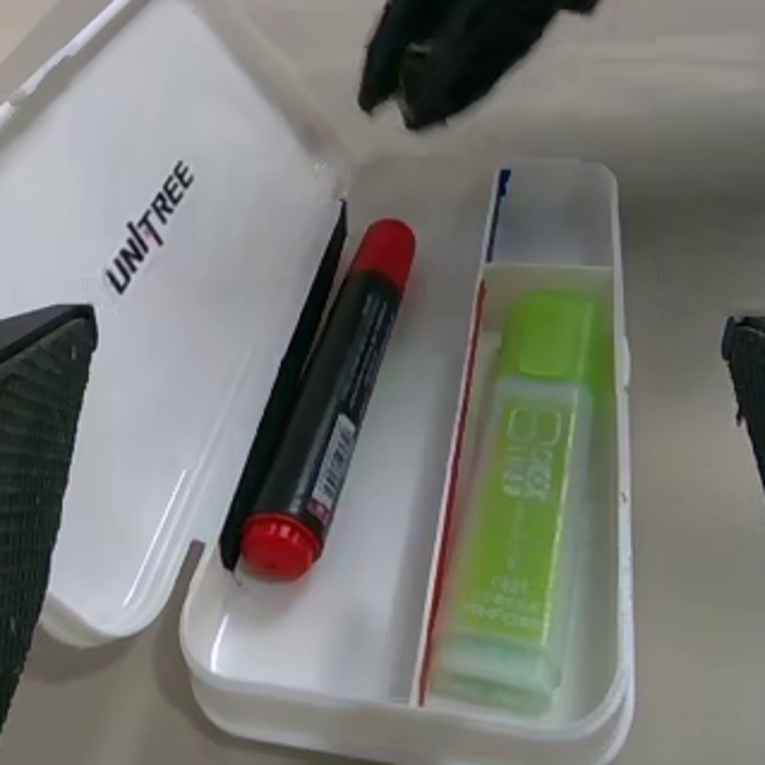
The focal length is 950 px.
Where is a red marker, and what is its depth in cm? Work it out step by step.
Pixel: (298, 495)
Endpoints: (302, 386), (362, 410)
Size in the image = √((362 - 302)² + (410 - 386)²) = 65 px
Physical size ≈ 1.5 cm
Distance from the camera = focal length × physical size / size in the image = 950 × 1.5 / 65 = 21.9 cm
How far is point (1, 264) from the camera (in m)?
0.184
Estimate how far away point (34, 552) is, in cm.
8.4
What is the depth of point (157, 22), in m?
0.255
